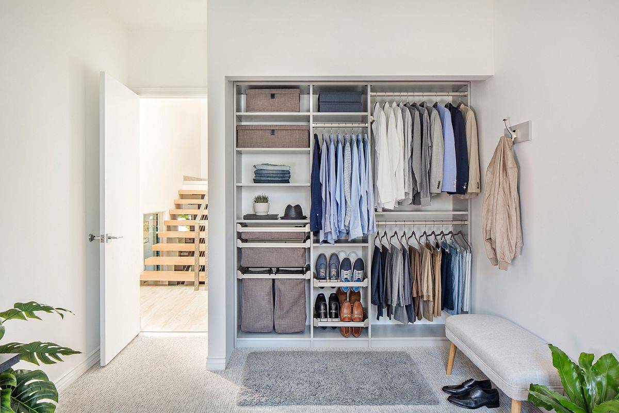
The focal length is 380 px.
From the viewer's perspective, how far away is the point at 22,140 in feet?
6.95

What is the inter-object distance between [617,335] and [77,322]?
122 inches

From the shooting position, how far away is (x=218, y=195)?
271 centimetres

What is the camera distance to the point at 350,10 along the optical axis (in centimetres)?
272

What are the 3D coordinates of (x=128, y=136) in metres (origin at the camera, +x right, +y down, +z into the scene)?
(-1.46, -0.56, 3.06)

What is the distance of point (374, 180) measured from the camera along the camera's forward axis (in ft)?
10.0

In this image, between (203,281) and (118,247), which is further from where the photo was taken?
(203,281)

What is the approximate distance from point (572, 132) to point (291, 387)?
2144 millimetres

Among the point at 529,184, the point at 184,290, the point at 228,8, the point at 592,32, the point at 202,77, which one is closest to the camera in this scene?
the point at 592,32

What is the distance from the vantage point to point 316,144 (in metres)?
2.94

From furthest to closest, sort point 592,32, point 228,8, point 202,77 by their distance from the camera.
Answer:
1. point 202,77
2. point 228,8
3. point 592,32

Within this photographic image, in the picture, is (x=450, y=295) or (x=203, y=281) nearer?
(x=450, y=295)

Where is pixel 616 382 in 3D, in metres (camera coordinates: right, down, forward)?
(1.21, 0.69, 1.50)

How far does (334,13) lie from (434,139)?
116 centimetres

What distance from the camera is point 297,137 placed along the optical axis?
297cm

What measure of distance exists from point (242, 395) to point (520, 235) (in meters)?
1.97

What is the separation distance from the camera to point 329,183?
2.87m

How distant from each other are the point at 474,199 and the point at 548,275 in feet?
3.27

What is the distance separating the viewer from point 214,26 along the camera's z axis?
2701 millimetres

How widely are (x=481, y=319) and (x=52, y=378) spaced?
2.68 m

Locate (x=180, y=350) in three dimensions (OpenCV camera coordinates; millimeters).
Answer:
(-1028, 1151, 3041)

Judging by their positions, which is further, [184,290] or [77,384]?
[184,290]

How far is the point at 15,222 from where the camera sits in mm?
2053
